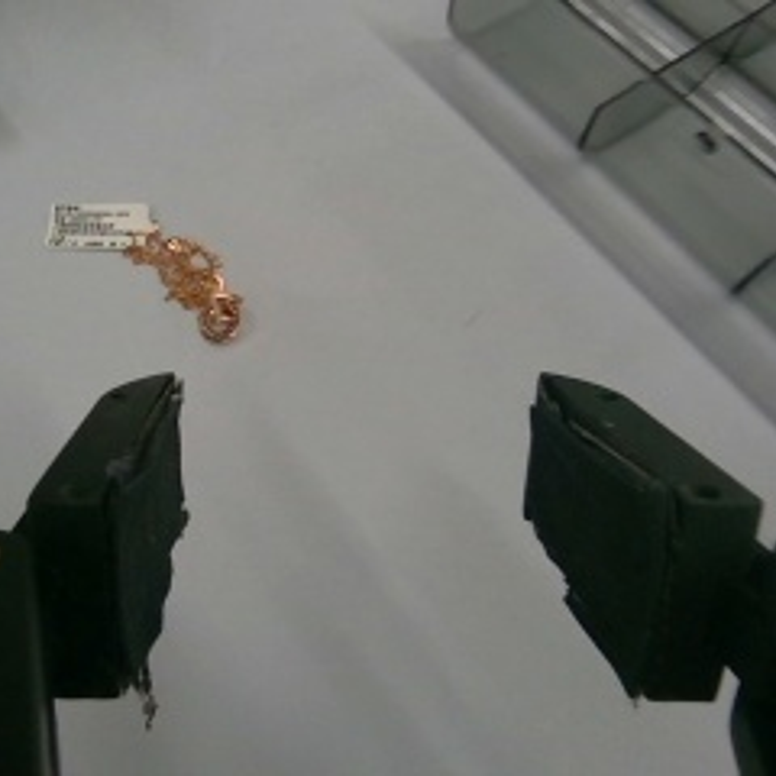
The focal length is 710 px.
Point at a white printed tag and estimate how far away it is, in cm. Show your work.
Pixel: (88, 227)
Opposite edges: (50, 227), (153, 227)
Apparent size = 153 - 50 = 103 px
Actual size ≈ 3.1 cm
Depth = focal length · actual size / apparent size = 710 · 3.1 / 103 = 21.4 cm
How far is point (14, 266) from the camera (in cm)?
20.4
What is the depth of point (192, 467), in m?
0.181
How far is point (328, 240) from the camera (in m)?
0.205
